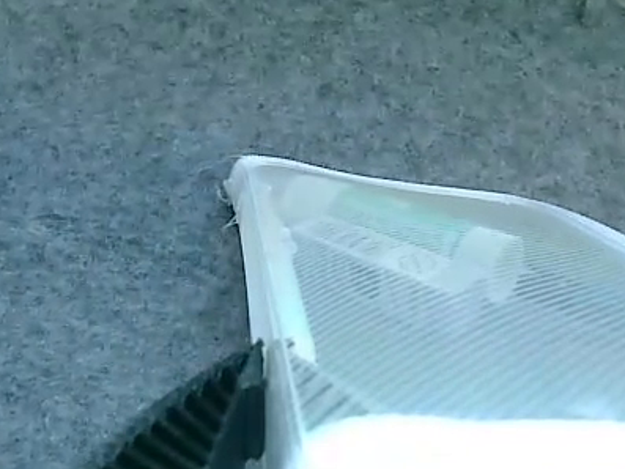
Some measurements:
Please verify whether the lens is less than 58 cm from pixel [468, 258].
Yes.
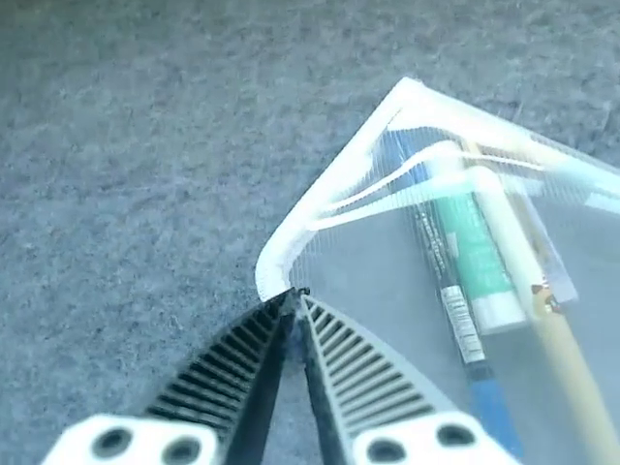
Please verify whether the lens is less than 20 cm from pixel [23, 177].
No.
